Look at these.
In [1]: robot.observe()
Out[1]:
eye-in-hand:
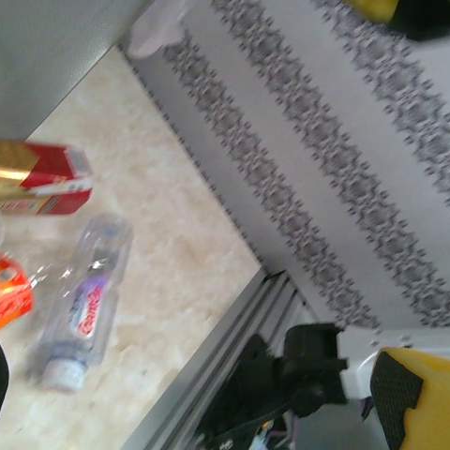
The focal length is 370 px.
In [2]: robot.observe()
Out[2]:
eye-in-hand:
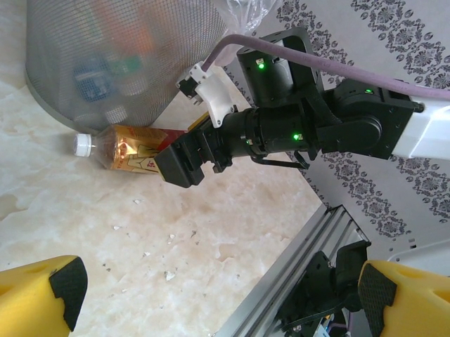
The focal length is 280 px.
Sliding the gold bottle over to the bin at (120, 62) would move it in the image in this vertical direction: up.
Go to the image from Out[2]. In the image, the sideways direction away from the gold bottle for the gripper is right.
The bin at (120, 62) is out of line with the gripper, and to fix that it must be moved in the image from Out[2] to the right.
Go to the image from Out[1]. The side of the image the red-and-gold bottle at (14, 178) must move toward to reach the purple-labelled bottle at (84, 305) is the right.
